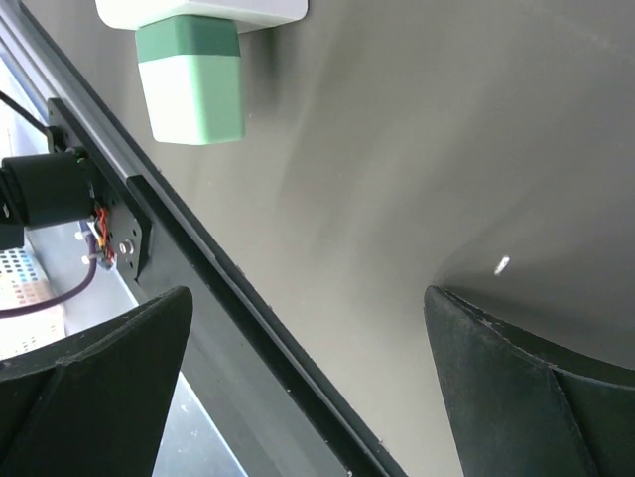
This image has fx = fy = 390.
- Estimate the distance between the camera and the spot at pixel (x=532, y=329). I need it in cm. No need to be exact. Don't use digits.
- Thirteen centimetres.
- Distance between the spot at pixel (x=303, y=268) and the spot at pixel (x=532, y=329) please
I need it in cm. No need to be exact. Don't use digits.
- Eleven centimetres.
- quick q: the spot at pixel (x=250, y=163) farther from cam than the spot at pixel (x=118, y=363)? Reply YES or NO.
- YES.
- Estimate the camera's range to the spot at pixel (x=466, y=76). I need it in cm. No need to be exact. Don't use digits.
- Twelve centimetres.
